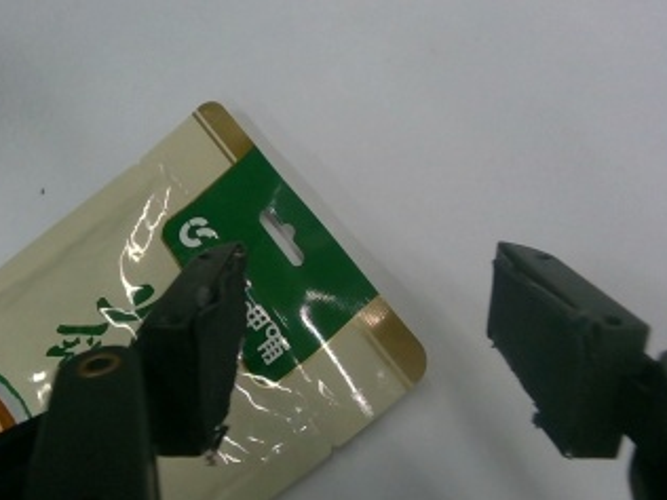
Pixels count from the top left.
[request] Camera-to-spot at (393, 233) range?
[reply] approx. 16.1cm
[request] Which is nearer to us in this shot, the spot at (338, 174) or the spot at (235, 444)?
[reply] the spot at (235, 444)
[request] Is the spot at (454, 110) more in the foreground than the spot at (32, 399)?
[reply] no
[request] Looking at this photo, what's the depth of the spot at (501, 123)?
[reply] approx. 16.7cm
[request] For this image, determine the depth of the spot at (210, 161).
[reply] approx. 17.2cm
